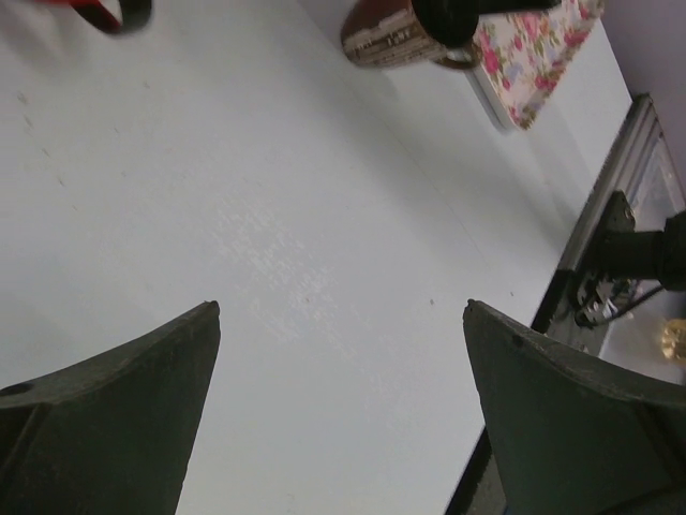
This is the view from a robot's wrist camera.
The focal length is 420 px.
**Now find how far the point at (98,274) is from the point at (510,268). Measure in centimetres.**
37

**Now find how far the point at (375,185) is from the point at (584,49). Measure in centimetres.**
42

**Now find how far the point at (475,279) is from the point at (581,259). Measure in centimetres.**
20

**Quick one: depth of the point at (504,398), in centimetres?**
11

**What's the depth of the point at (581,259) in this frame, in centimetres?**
51

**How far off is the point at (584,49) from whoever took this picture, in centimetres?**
54

